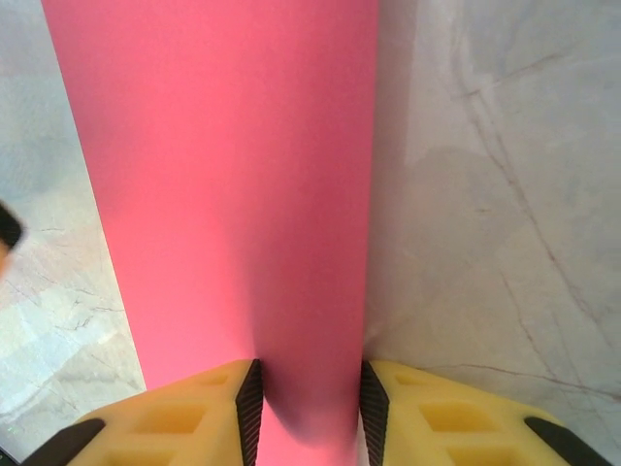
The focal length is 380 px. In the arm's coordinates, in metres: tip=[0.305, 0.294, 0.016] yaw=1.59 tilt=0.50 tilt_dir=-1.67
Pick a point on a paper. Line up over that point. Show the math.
Paper: pixel (224, 184)
Where the gripper would land: (312, 378)
Gap right in the picture ≈ -0.022 m
Gap up in the picture ≈ 0.046 m
Picture right, in the arm's axes = (cos(yaw), sin(yaw)) = (cos(1.59), sin(1.59)) = (-0.019, 1.000)
Picture up, in the arm's axes = (-sin(yaw), cos(yaw)) = (-1.000, -0.019)
Move = gap right × picture right + gap up × picture up = -0.022 × (-0.019, 1.000) + 0.046 × (-1.000, -0.019) = (-0.046, -0.023) m
New position = tip + move = (0.305, 0.294) + (-0.046, -0.023) = (0.259, 0.271) m
Length of the move = √((-0.046)² + (-0.023)²) = 0.051 m
Lined up to begin with (within 0.02 m)? 0.051 ≥ 0.02, so no
